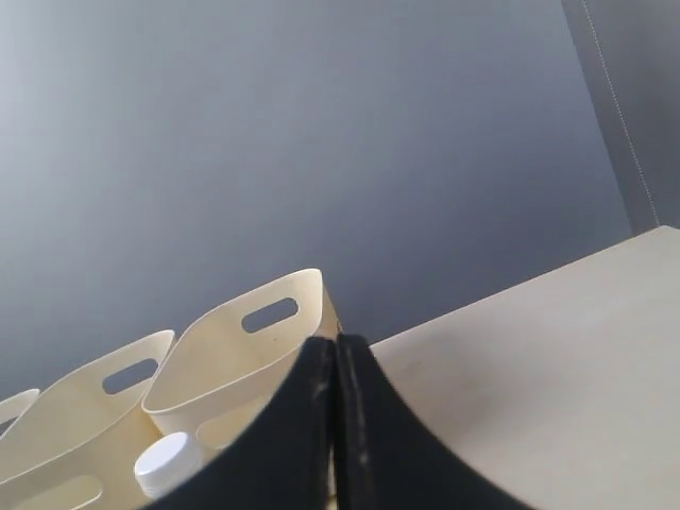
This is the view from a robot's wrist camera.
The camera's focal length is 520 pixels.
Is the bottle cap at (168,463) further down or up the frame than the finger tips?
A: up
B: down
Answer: B
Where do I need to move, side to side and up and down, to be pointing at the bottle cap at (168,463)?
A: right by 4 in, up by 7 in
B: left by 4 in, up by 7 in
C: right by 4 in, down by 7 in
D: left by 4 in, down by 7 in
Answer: D
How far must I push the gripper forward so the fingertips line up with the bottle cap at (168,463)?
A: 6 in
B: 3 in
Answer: A
